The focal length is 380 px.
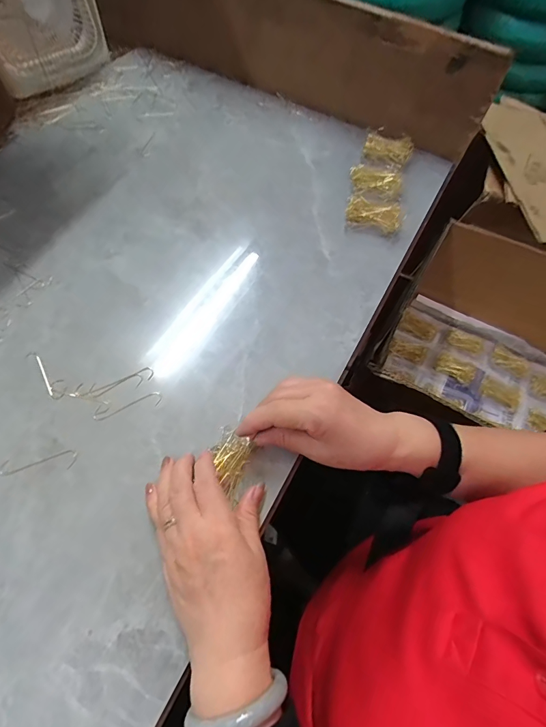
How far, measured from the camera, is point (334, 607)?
1.277ft

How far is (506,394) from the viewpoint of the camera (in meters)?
0.72

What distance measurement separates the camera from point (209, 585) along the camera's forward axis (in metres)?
0.27

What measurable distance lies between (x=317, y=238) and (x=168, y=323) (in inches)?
8.70

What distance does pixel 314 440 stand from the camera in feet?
1.04

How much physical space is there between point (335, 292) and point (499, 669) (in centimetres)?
35.6

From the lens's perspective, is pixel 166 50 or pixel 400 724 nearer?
pixel 400 724

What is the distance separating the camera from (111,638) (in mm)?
285

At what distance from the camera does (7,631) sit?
0.926ft

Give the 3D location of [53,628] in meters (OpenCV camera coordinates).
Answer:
(-0.163, 0.197, 0.284)

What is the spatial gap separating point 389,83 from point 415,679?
2.236 feet

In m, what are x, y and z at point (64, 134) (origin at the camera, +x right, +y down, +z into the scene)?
(-0.311, -0.343, 0.573)

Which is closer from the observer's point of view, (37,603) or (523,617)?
(523,617)

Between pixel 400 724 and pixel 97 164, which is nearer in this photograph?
pixel 400 724

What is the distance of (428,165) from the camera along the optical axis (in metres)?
0.57

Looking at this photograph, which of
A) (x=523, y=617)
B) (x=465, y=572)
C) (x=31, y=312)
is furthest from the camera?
(x=31, y=312)

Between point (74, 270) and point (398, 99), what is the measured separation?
1.734ft

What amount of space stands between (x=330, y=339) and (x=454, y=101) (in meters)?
0.40

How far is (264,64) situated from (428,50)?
0.981 ft

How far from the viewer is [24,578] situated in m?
0.30

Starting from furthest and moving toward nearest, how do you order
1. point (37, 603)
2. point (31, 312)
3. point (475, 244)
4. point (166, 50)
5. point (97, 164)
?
point (166, 50) > point (475, 244) > point (97, 164) > point (31, 312) > point (37, 603)

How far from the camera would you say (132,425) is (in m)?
0.36

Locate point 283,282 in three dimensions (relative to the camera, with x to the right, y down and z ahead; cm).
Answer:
(1.2, -9.6, 45.3)
